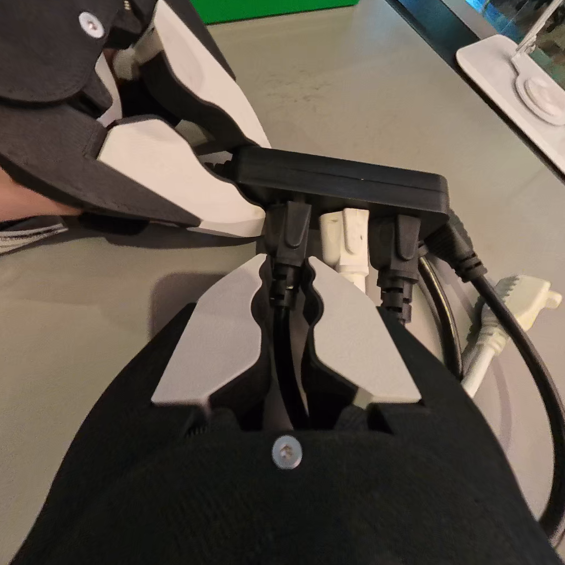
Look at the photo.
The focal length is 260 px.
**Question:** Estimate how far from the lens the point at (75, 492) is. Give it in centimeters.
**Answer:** 5.1

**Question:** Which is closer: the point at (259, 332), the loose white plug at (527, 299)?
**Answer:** point at (259, 332)

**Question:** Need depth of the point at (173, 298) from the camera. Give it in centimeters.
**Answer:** 14.3

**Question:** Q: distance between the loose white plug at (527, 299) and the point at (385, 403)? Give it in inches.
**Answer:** 7.0

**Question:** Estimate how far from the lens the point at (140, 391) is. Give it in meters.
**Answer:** 0.068

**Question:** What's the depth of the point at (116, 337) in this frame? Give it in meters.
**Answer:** 0.131

